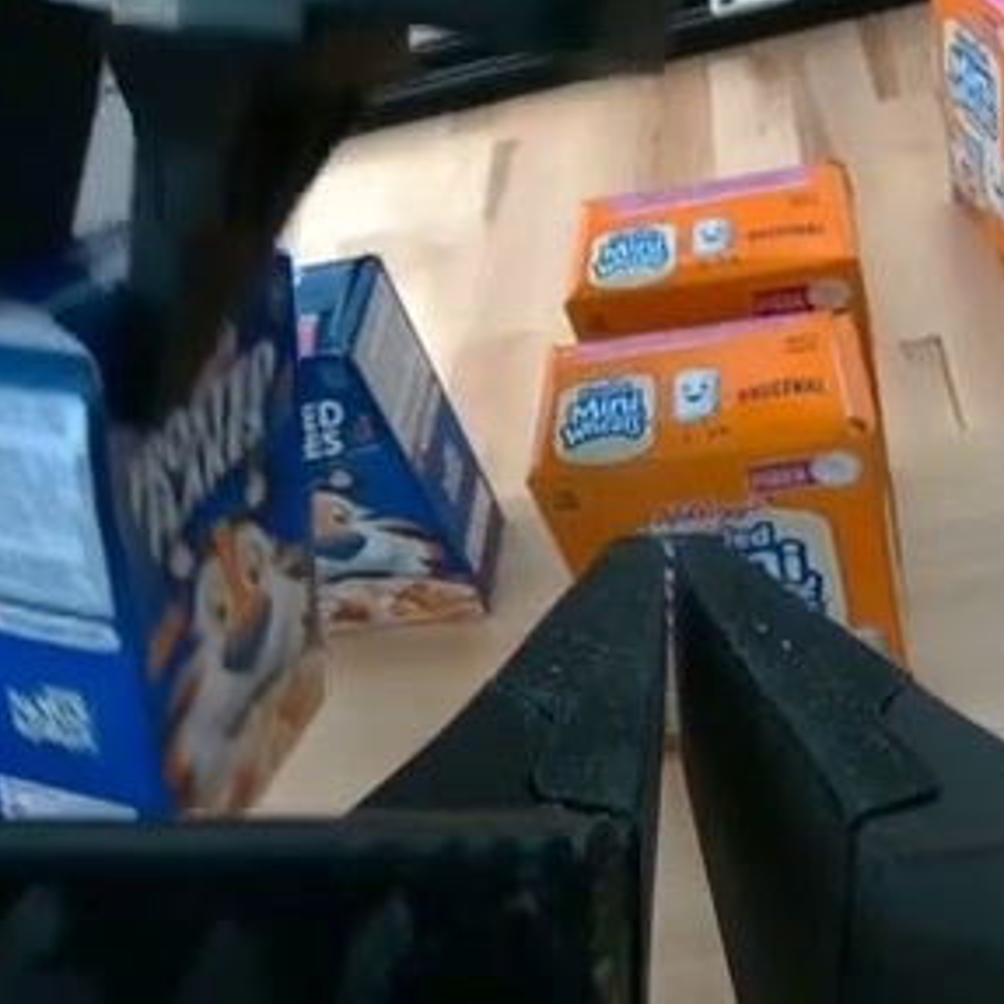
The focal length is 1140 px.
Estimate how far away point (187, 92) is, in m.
0.17
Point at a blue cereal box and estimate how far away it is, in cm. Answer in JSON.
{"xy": [113, 533], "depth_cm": 19.3}
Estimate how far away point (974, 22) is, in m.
0.43
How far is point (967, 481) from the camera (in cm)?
35.8
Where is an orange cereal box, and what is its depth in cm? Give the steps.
Location: (729, 250)
Edges: (578, 243), (857, 257)
Apparent size = √((857 − 578)² + (257 − 243)²) = 279 px
True size ≈ 7.1 cm
Distance from the camera = focal length × true size / apparent size = 1140 × 7.1 / 279 = 29.0 cm
